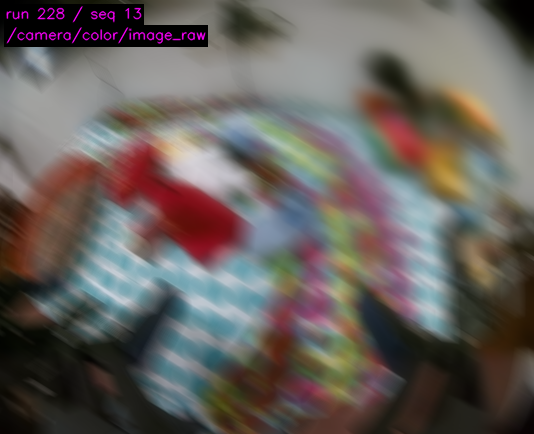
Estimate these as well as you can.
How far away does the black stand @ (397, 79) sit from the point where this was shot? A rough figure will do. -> It's 9 inches away.
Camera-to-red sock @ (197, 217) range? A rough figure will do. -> Close to 8 inches.
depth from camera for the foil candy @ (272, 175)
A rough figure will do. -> 10 inches or so.
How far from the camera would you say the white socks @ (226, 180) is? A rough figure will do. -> The camera is 9 inches from the white socks @ (226, 180).
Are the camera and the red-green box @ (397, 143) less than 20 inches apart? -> Yes.
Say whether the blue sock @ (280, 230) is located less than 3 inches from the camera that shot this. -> No.
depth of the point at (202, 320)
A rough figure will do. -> It's roughly 7 inches from the lens.
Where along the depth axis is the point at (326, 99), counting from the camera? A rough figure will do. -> 14 inches from the camera.
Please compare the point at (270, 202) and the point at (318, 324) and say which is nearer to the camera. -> The point at (318, 324), by the look of it.
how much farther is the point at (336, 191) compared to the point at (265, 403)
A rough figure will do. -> The point at (336, 191) sits 5 inches further back.
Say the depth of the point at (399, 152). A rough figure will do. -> It's about 10 inches away.
